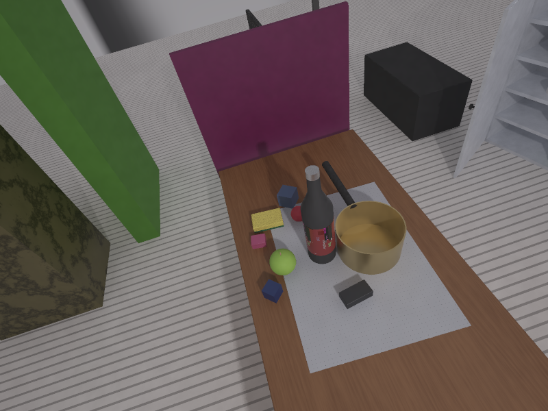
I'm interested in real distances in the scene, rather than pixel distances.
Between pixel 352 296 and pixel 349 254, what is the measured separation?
0.098 m

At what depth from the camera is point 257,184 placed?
1.119 metres

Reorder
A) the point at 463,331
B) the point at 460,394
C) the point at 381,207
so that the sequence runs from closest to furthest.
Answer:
the point at 460,394 < the point at 463,331 < the point at 381,207

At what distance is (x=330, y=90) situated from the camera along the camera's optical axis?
1161 millimetres

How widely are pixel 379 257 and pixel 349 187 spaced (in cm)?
33.5

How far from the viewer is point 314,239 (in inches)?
30.66

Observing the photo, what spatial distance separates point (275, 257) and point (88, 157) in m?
1.085

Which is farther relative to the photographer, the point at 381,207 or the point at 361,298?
the point at 381,207

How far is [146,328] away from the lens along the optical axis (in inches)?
58.64

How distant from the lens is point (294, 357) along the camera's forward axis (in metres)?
0.710

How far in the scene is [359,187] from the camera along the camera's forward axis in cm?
101.9

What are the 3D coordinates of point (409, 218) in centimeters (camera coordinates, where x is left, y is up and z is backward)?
(-38.4, -3.6, -90.8)

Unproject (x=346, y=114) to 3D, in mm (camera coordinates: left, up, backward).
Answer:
(-283, 355, -1250)

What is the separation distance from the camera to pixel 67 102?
1271mm

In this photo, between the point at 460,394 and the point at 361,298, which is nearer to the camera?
the point at 460,394

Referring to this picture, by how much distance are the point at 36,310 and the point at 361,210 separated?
1566 mm

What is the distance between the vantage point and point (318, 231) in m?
0.753
